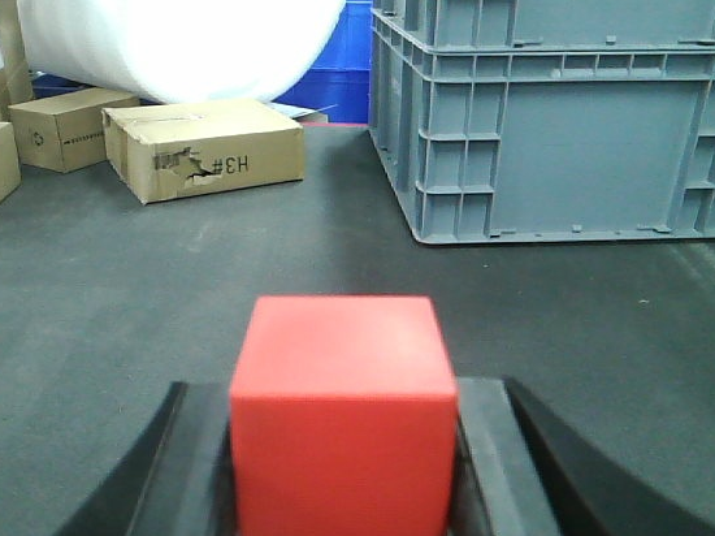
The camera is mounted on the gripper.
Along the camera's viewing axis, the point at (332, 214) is 91.9 cm out.
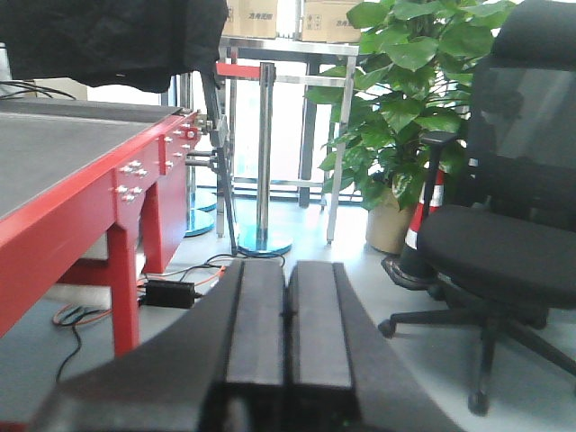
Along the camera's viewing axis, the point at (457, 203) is 158.4 cm out.
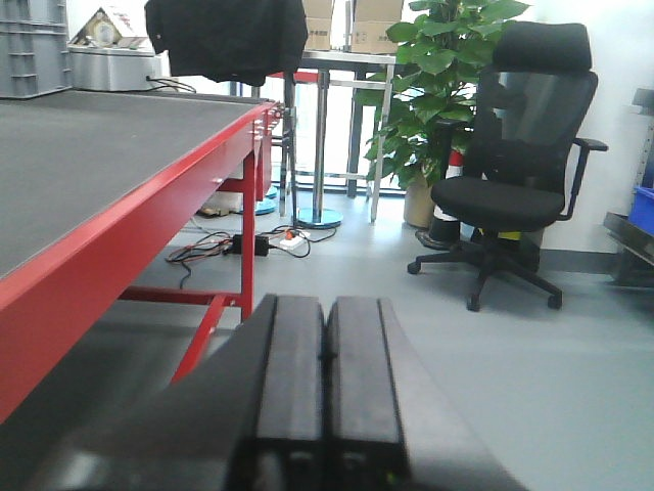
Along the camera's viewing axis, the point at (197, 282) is 219.1 cm out.
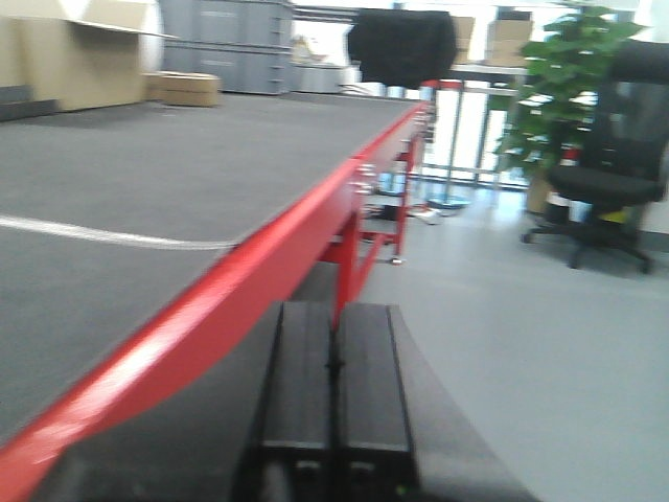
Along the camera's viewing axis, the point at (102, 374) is 32.4 cm out.
